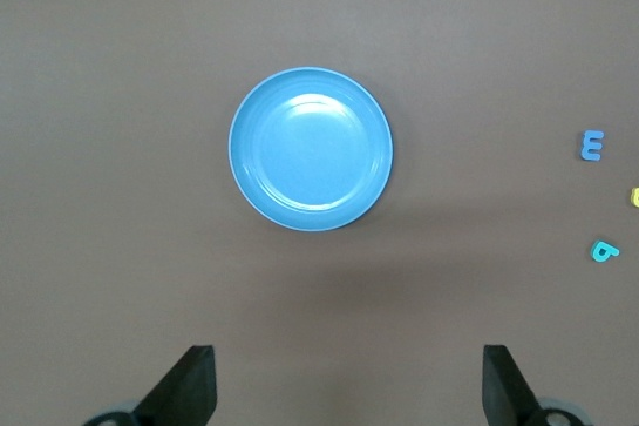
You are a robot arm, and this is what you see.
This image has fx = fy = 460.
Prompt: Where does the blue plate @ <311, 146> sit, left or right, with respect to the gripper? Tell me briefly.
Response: From what I can see, left.

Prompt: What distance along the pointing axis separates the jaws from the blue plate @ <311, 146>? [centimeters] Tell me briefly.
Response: Approx. 40.7 cm.

